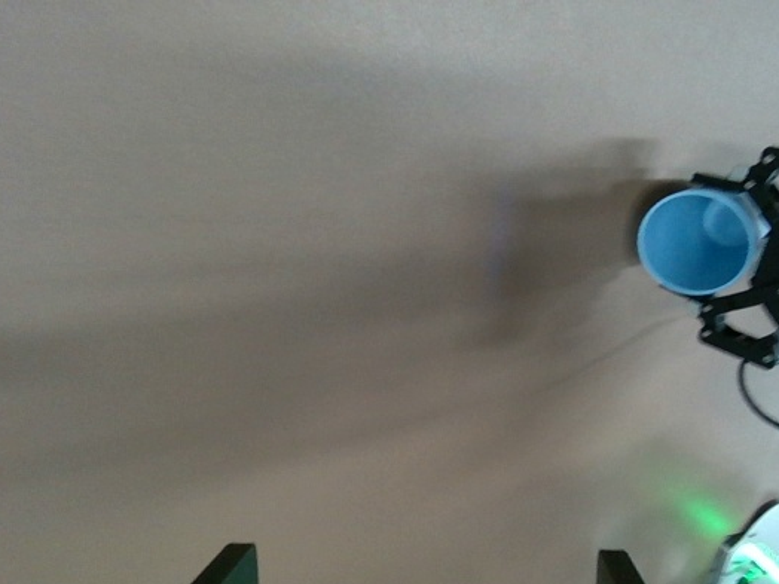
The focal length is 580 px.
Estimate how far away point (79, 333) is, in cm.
28.2
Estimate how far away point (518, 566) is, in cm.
59.6
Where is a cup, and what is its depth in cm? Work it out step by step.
Location: (699, 242)
Endpoints: (649, 272), (756, 203)
Size in the image = sqrt((756 - 649)**2 + (272 - 203)**2) = 127 px
Physical size ~ 8.8 cm
Depth = focal length * physical size / size in the image = 580 * 8.8 / 127 = 40.2 cm
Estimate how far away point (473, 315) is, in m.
0.413
